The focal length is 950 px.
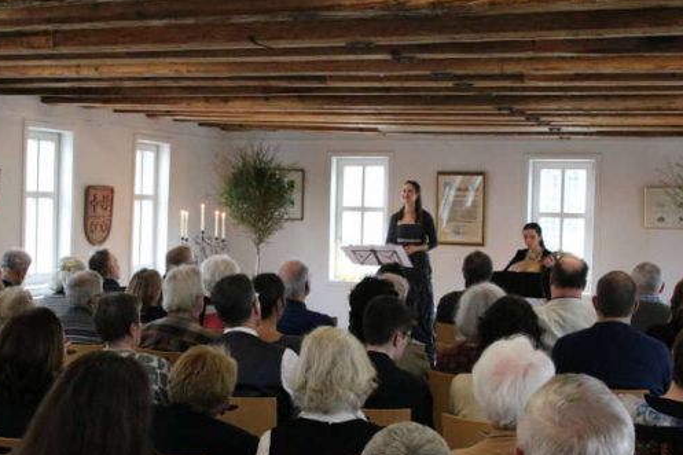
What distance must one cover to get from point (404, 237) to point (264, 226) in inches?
115

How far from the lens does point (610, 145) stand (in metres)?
11.2

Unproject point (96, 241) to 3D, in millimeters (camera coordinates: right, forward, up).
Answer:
(-2512, 9700, -141)

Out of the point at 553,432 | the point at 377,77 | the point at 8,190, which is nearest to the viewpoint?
the point at 553,432

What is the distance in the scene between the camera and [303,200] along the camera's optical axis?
40.6 feet

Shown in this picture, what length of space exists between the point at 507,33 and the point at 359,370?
2.17 m

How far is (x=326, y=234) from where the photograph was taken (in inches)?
484

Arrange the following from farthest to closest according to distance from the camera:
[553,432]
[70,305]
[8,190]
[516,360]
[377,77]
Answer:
1. [8,190]
2. [377,77]
3. [70,305]
4. [516,360]
5. [553,432]

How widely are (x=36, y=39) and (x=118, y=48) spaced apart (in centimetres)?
52

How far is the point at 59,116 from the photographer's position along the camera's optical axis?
908 cm

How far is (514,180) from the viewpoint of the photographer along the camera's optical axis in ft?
37.8

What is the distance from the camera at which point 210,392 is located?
305 centimetres

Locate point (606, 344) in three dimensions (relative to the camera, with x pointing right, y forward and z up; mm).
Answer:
(1207, 4389, -532)

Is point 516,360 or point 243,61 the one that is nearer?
point 516,360

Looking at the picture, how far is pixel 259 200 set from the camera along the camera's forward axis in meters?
11.3

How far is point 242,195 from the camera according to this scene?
37.0 ft

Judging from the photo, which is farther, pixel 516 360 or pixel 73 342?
pixel 73 342

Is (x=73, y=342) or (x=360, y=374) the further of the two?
(x=73, y=342)

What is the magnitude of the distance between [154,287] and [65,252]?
376 cm

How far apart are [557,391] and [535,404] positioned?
57 millimetres

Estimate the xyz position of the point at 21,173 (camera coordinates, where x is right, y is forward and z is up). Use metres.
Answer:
(-2.91, 8.57, 0.49)

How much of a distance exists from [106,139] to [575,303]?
6012 mm

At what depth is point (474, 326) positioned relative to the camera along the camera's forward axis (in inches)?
194
